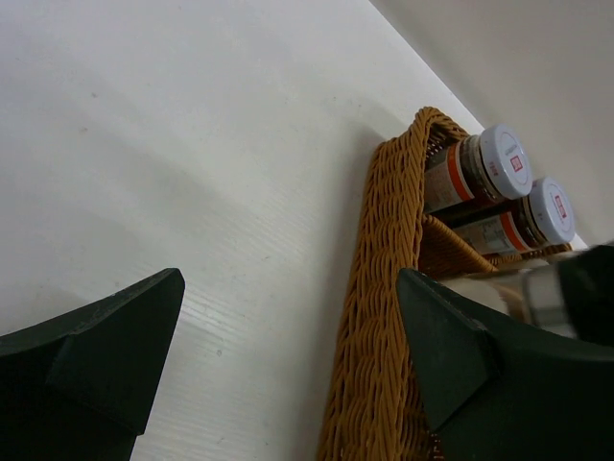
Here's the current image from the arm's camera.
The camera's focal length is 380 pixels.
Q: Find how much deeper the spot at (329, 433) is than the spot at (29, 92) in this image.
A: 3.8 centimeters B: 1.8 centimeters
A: A
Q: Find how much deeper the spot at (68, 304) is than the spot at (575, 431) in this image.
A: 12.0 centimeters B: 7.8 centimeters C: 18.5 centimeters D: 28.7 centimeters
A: A
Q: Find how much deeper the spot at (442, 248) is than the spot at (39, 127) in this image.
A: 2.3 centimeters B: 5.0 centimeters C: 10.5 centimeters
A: C
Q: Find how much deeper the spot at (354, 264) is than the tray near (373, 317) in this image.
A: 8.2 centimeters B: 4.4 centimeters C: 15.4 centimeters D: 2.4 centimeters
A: B
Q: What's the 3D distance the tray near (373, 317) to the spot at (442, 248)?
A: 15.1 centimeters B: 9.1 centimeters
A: B
